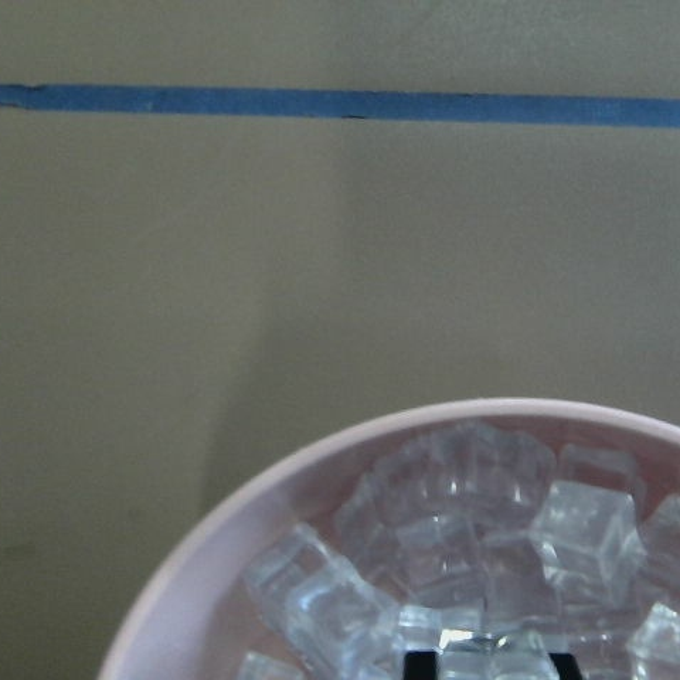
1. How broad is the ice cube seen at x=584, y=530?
around 2.9 centimeters
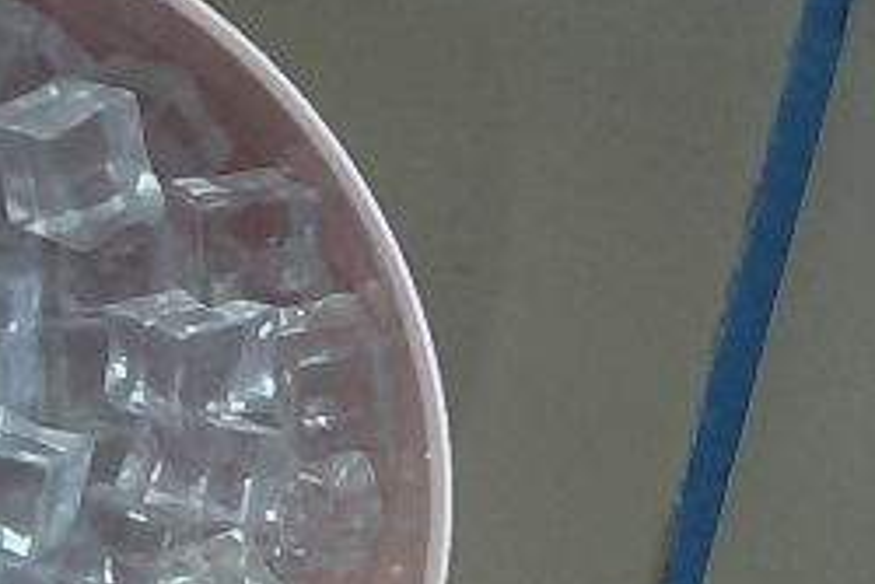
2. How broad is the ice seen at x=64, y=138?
around 2.6 centimeters
